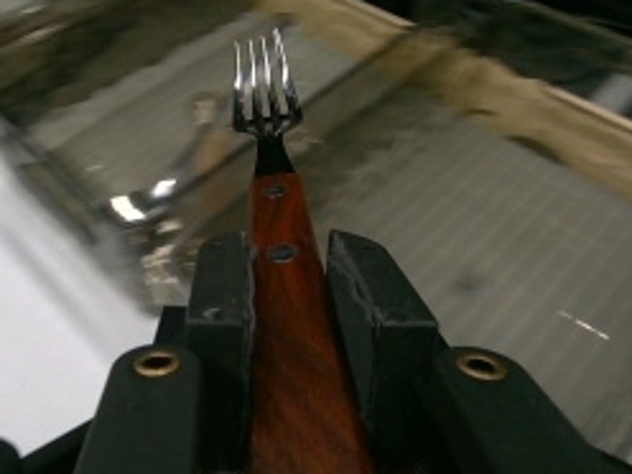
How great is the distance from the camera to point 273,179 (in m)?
0.170

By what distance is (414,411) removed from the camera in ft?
0.255

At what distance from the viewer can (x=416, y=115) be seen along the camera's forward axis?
37.5 centimetres

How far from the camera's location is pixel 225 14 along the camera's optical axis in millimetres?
425

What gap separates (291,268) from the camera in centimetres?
11.3

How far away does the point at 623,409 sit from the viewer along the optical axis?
21.9 cm

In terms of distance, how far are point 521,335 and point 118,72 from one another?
0.990 ft

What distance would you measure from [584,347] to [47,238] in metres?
0.284

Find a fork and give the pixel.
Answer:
(268, 103)

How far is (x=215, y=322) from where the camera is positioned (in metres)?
0.073

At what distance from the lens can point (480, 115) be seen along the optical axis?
1.245 ft

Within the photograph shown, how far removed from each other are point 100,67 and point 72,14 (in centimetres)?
4.4

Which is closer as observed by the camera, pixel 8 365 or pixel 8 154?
pixel 8 365

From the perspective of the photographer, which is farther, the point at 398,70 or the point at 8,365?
the point at 398,70

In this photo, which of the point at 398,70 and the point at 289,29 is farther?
the point at 289,29

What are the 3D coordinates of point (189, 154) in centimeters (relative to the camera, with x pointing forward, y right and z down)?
(34.4, -8.0, -5.3)

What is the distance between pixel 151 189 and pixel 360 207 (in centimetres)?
12.4

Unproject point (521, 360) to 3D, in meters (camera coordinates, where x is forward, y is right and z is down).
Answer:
(0.275, 0.094, 0.058)
